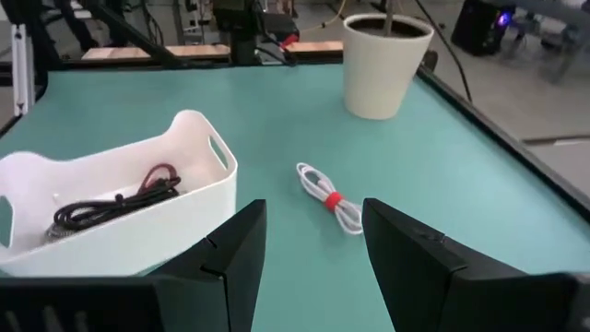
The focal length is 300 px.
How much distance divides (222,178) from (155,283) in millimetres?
318

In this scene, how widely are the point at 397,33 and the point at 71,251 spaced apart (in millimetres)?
500

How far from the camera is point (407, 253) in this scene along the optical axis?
0.077m

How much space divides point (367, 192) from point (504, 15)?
336.7 cm

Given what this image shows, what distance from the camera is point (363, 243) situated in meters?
0.319

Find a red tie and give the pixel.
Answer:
(330, 197)

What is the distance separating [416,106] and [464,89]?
2225mm

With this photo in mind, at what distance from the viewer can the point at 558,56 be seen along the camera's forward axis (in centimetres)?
281.5

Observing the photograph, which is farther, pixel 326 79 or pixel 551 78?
pixel 551 78

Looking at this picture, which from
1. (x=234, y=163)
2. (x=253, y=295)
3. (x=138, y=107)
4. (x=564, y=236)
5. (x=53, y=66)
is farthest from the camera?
(x=53, y=66)

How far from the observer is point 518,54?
9.763ft

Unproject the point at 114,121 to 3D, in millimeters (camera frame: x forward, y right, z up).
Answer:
(469, -281, 68)

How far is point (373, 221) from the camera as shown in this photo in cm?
9.9

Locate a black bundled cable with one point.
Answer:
[111,207]

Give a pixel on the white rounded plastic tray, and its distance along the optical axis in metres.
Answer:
(198, 180), 0.373 metres

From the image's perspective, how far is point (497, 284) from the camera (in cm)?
4.9

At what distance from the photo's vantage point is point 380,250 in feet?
0.304

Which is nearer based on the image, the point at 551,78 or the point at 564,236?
the point at 564,236

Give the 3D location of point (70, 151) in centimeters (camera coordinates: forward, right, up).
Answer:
(41.3, -31.0, 1.8)

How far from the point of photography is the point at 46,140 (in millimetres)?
429
